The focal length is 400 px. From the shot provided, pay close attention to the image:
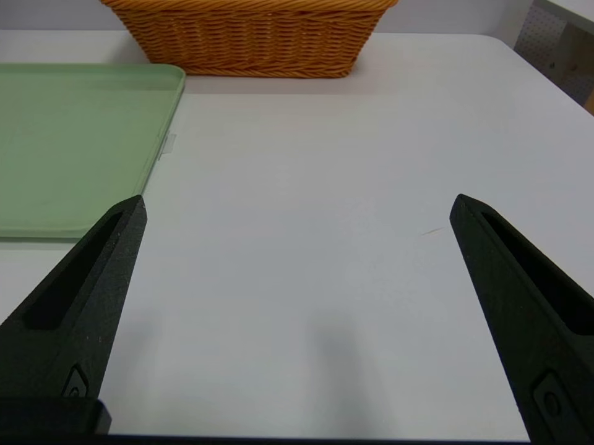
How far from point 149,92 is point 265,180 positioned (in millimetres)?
192

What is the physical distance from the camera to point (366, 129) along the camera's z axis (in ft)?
1.240

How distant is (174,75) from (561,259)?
39.1 centimetres

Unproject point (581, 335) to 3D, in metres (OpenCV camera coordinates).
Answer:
(0.051, 0.020, 0.076)

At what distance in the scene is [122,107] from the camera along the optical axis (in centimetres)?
38.2

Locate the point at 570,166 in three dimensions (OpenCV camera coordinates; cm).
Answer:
(22.4, -4.6, 35.0)

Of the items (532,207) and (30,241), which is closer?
(30,241)

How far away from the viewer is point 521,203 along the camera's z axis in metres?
0.309

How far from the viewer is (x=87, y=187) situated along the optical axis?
0.289 m

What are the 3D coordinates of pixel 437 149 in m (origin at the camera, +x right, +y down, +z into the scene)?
(0.120, -0.064, 0.360)

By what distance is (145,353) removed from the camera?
0.198 metres

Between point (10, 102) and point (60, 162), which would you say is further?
point (10, 102)

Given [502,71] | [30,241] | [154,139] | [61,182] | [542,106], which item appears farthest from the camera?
[502,71]

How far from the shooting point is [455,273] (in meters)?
0.254

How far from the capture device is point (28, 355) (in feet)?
0.200

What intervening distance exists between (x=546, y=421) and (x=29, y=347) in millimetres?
94

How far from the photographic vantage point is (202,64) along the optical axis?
1.444ft

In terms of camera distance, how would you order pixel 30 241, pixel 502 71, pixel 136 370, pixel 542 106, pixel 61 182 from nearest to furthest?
pixel 136 370, pixel 30 241, pixel 61 182, pixel 542 106, pixel 502 71

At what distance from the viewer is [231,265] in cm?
24.6

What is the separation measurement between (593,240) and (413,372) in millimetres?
174

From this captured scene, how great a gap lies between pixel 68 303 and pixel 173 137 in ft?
0.980

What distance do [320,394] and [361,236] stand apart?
0.114 m

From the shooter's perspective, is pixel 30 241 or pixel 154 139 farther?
pixel 154 139
